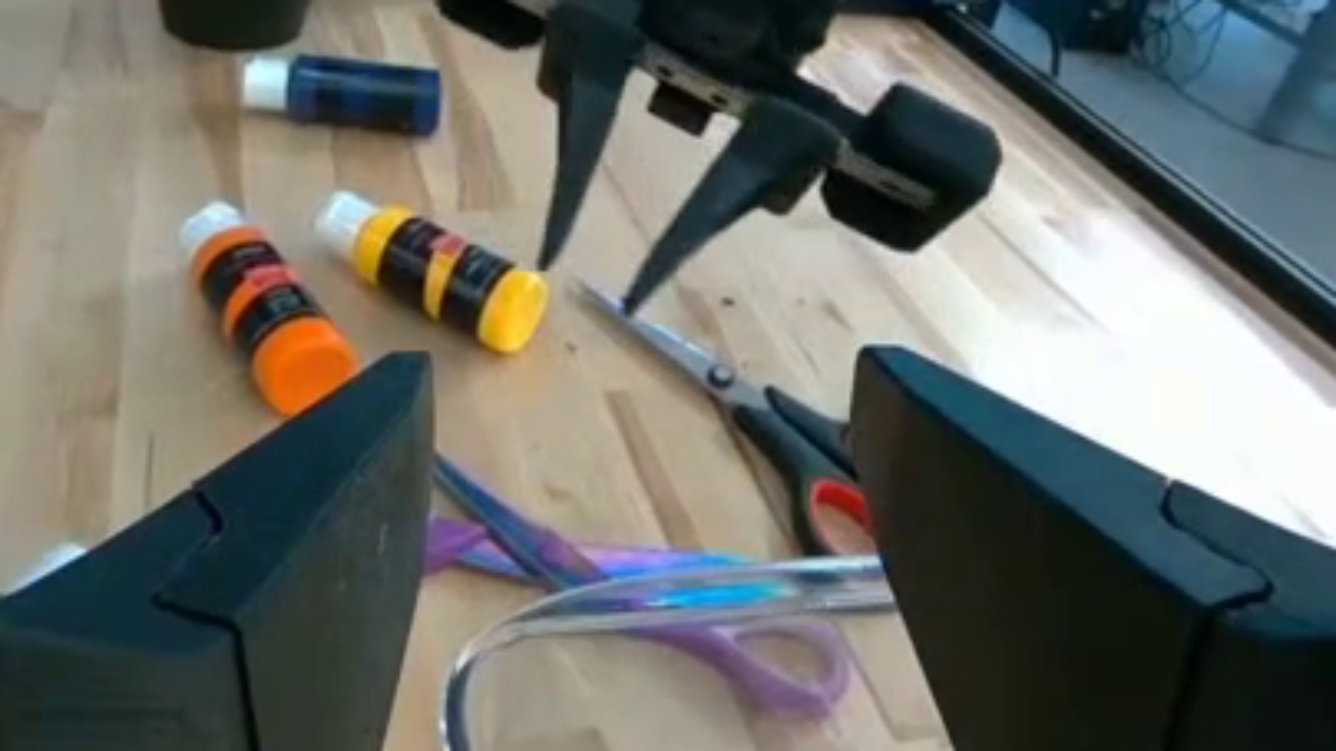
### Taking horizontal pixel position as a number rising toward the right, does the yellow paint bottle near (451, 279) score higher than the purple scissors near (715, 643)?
no

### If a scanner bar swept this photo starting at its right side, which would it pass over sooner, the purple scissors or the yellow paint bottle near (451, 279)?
the purple scissors

